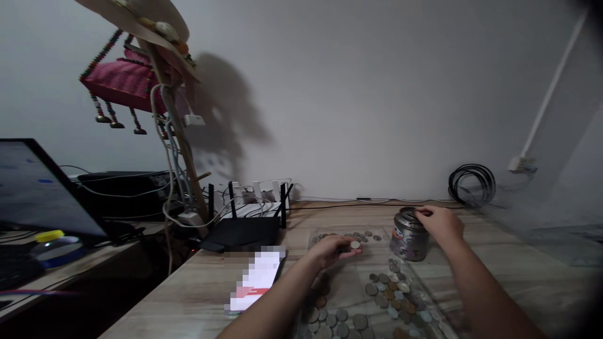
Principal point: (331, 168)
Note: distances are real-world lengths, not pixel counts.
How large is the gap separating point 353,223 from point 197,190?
643 mm

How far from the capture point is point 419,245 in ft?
1.272

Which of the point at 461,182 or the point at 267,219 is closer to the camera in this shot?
the point at 267,219

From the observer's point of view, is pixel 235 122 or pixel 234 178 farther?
pixel 234 178

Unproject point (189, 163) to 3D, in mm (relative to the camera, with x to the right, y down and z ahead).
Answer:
(-521, -25, 548)

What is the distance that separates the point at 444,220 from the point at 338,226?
1.136 feet

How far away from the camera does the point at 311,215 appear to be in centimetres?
64.9

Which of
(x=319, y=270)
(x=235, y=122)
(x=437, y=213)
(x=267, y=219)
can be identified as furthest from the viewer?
(x=235, y=122)

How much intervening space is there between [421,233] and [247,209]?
0.621 meters

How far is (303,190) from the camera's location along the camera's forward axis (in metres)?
0.785

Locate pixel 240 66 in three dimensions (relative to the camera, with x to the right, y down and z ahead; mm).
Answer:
(-1067, -1596, 1754)

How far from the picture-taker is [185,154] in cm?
53.9

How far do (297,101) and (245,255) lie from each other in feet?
6.765

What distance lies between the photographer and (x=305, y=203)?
756 mm

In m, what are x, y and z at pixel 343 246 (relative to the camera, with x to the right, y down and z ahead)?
(0.032, 0.258, 0.373)

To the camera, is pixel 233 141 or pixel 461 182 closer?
pixel 233 141

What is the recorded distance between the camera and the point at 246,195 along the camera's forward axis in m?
0.651

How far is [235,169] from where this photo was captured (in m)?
0.719

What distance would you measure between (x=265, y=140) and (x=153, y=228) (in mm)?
625

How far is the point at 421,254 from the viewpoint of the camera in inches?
15.67

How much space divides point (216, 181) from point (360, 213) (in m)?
0.727

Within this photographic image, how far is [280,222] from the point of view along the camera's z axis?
514 mm

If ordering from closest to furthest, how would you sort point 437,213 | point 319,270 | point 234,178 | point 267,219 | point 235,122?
point 319,270 → point 437,213 → point 267,219 → point 235,122 → point 234,178
